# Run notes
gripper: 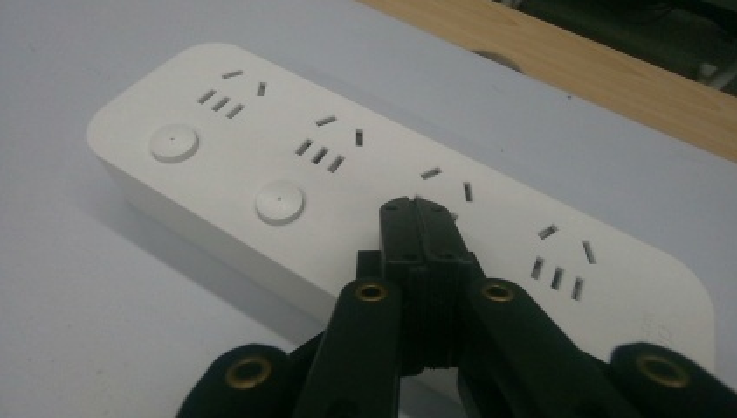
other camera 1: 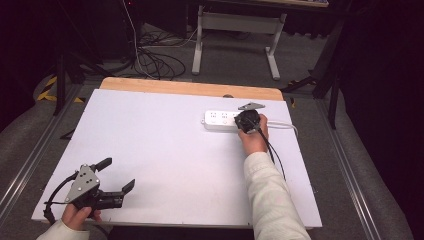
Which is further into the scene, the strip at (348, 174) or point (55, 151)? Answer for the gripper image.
Point (55, 151)

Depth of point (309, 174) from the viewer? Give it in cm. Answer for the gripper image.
12.2 cm

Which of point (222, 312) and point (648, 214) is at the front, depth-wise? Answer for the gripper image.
Point (222, 312)

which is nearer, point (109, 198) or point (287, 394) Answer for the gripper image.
Point (287, 394)

